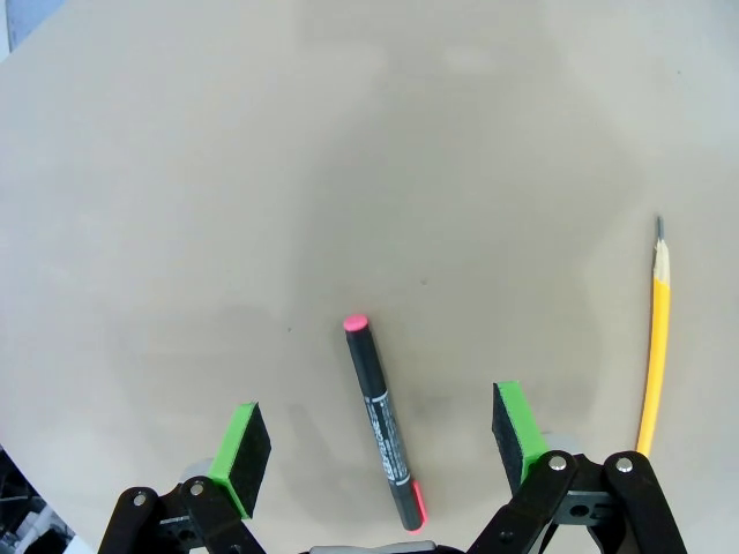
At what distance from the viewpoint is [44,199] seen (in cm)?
15.3

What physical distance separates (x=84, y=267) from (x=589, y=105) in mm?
220

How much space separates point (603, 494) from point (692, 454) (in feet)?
0.538

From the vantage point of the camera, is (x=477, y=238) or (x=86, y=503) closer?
(x=477, y=238)

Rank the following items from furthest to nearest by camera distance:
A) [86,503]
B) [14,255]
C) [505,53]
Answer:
[86,503] > [14,255] > [505,53]

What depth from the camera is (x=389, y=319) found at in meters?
0.159

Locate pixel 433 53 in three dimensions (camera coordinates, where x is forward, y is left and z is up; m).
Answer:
(0.119, -0.020, 0.074)

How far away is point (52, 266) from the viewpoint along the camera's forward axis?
168mm

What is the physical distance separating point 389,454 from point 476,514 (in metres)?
0.078

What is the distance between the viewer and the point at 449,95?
0.407ft

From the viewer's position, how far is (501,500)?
198 millimetres

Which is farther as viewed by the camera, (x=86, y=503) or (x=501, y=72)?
(x=86, y=503)

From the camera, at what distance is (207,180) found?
14.4 centimetres

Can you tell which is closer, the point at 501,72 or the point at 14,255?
the point at 501,72

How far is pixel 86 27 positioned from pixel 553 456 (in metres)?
0.227

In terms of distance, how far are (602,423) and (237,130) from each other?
0.657 feet

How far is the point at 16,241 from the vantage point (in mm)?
165

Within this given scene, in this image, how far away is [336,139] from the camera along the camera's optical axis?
0.439ft

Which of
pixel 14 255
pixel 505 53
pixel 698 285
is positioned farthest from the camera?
pixel 14 255

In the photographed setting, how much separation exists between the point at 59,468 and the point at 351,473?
0.834 ft

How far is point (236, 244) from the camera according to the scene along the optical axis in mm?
153

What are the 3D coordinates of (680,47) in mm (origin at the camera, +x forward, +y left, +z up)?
(103, -111, 86)

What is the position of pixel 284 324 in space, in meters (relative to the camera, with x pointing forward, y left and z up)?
(0.165, 0.035, -0.016)
